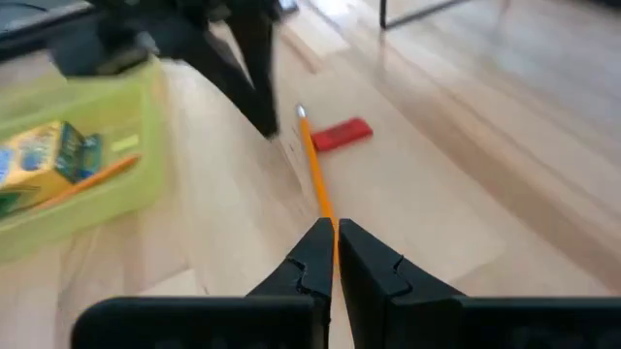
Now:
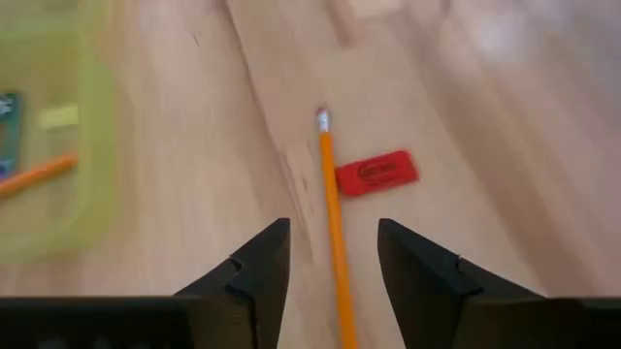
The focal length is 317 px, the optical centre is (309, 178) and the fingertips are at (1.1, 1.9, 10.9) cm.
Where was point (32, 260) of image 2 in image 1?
[108, 221]
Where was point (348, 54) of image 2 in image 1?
[316, 77]
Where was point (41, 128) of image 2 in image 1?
[113, 151]
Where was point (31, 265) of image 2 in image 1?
[107, 224]
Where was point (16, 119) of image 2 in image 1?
[98, 148]
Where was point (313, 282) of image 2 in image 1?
[305, 206]
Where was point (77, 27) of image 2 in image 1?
[141, 89]
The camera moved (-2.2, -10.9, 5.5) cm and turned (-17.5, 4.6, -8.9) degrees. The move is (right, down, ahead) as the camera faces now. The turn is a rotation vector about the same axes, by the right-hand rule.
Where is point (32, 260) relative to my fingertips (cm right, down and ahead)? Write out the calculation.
Match in image 1: (108, 221)
Lens distortion: small
Corrected for the turn = (108, 221) rotated by (17.5, -4.6, 8.9) degrees = (69, 87)
Disparity in y = 87 - 260 = -173 px
Pixels from centre = 87 - 178 = -91 px
Depth = (focal length * move down - pixels from centre * move ahead) / disparity = (317 * (-10.9) - (-91) * 5.5) / (-173) = (-3455.3 - (-500.5)) / (-173) = -2954.8 / (-173) = 17.1 cm
Right of the camera ≈ -15.1 cm
Down from the camera ≈ 4.5 cm
Offset = (right, down, depth) - fingertips = (-15.1, 4.5, 17.1) - (1.1, 1.9, 10.9) = (-16.2, 2.6, 6.2) cm
Between the fingers? no
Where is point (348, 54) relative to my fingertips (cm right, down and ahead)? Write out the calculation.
Match in image 1: (316, 77)
Lens distortion: small
Corrected for the turn = (316, 77) rotated by (17.5, -4.6, 8.9) degrees = (316, -44)
Disparity in y = -44 - 54 = -98 px
Pixels from centre = -44 - 178 = -222 px
Depth = (focal length * move down - pixels from centre * move ahead) / disparity = (317 * (-10.9) - (-222) * 5.5) / (-98) = (-3455.3 - (-1221)) / (-98) = -2234.3 / (-98) = 22.8 cm
Right of the camera = (x - centre x) * depth / focal length = (348 - 309) * 22.8 / 317 = 2.8 cm
Down from the camera = (y - centre y) * depth / focal length = (54 - 178) * 22.8 / 317 = -8.9 cm
Offset = (right, down, depth) - fingertips = (2.8, -8.9, 22.8) - (1.1, 1.9, 10.9) = (1.7, -10.8, 11.9) cm
Between the fingers? no
